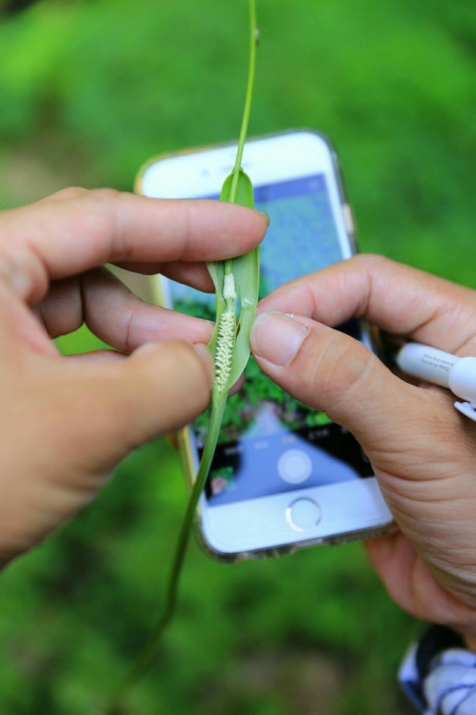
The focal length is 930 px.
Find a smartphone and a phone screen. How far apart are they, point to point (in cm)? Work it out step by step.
Smartphone: pixel (262, 420), depth ≈ 30.8 cm
Phone screen: pixel (261, 405), depth ≈ 30.8 cm
Offset across the image ≈ 0.5 cm
Depth offset = 30.8 - 30.8 = 0.0 cm
Distance = √(offset across the image² + depth offset²) = √(0.5² + 0.0²) = 0.5 cm
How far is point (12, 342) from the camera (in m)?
0.208
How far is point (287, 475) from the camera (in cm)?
30.3
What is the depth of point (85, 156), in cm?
41.6
